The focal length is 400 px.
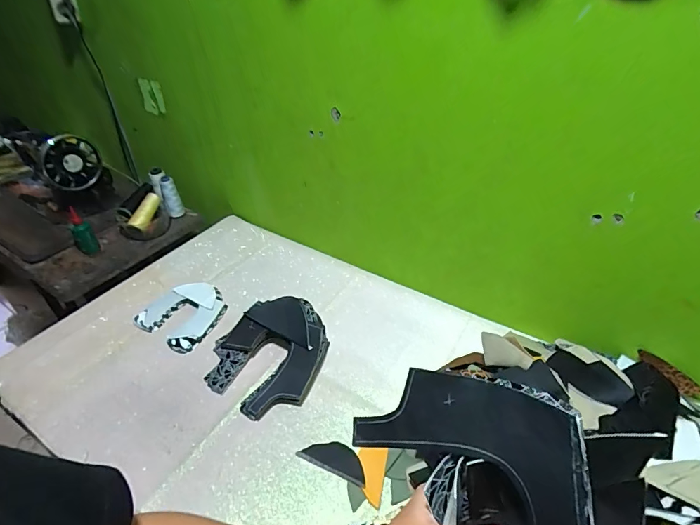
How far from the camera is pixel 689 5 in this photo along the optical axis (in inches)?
15.47

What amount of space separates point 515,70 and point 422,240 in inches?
14.45

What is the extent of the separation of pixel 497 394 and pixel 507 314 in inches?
19.57

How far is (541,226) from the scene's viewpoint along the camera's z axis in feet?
2.072

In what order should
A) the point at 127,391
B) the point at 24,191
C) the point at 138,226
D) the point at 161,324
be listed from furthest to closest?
the point at 24,191 → the point at 138,226 → the point at 161,324 → the point at 127,391

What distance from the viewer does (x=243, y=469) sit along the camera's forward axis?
1.866 ft

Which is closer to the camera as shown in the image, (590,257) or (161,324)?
(590,257)

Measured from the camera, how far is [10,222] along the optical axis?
100.2 centimetres

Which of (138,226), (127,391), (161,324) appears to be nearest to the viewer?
(127,391)

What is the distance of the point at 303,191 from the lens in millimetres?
905

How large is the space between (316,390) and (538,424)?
45.3 centimetres

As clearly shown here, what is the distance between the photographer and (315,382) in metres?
0.678

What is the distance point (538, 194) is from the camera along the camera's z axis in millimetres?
611

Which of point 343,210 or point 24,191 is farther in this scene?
point 24,191

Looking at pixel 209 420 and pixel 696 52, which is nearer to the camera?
pixel 696 52

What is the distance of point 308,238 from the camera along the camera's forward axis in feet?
3.206

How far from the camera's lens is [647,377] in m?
0.460

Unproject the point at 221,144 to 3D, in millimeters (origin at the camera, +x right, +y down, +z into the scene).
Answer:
(-317, -293, 980)

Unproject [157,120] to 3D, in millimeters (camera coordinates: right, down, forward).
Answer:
(-508, -375, 1044)

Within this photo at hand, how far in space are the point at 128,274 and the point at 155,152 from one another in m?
0.412

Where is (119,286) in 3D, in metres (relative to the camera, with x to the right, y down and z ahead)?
(-0.508, 0.054, 0.875)

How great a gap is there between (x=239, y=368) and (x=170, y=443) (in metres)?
0.151

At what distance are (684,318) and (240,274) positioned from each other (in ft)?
2.598
